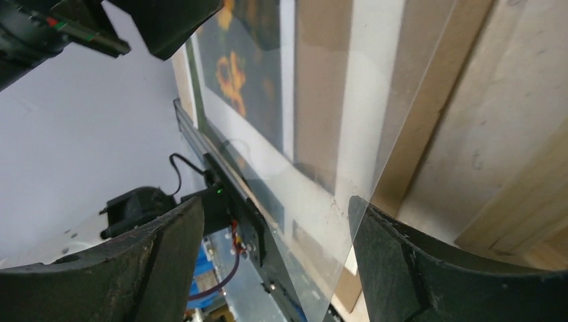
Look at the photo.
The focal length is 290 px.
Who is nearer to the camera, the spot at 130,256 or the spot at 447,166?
the spot at 130,256
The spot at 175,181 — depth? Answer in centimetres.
71.5 cm
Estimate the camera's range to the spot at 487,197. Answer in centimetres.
10.0 cm
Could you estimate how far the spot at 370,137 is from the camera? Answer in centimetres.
14.0 cm
